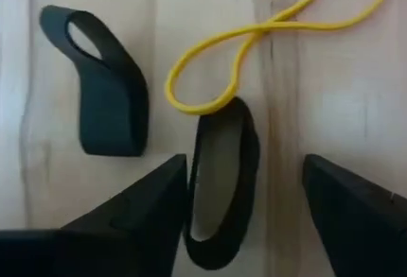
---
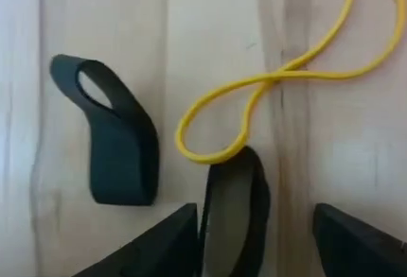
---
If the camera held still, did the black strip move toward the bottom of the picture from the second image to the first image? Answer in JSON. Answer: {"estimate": "no"}
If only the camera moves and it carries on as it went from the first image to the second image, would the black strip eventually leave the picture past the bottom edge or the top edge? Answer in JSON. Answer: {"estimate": "the bottom edge"}
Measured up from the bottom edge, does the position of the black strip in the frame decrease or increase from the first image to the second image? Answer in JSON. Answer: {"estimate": "decrease"}
